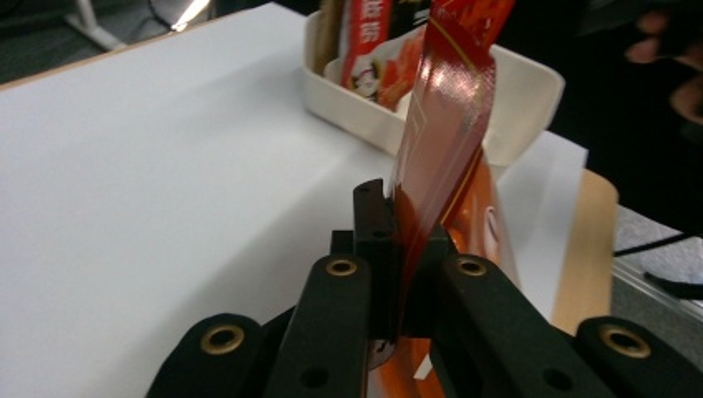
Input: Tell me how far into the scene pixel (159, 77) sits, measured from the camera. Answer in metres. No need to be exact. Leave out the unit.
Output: 0.38
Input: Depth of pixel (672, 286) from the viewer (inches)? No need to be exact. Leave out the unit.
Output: 47
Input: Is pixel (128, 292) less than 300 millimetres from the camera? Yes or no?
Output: Yes
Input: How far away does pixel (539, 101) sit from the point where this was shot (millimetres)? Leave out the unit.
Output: 357
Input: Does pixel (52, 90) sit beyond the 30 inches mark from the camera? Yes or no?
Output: No
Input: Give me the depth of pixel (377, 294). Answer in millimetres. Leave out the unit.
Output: 84
